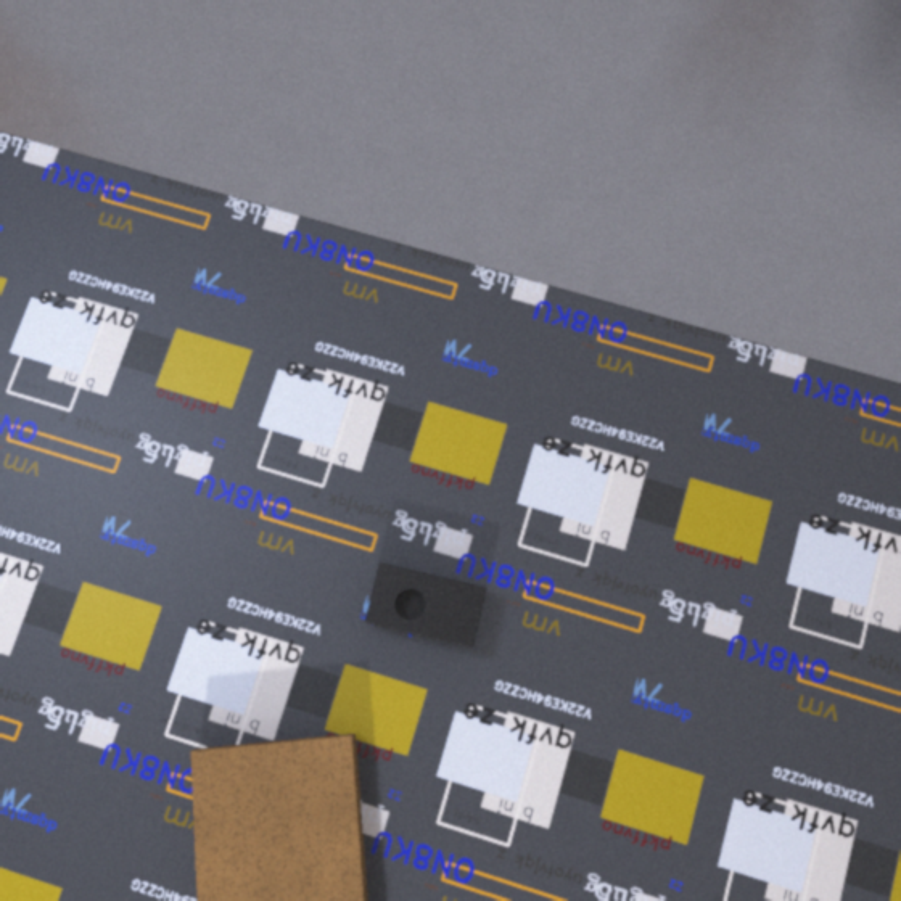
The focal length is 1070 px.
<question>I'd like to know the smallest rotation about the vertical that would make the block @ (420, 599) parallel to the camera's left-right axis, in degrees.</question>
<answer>13</answer>
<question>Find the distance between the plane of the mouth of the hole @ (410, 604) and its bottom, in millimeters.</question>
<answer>13</answer>
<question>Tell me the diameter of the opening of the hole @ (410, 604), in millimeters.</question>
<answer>24</answer>
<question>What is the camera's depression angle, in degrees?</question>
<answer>78</answer>
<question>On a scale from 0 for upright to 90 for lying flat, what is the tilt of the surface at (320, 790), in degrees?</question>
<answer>90</answer>
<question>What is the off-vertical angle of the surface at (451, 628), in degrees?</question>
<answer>90</answer>
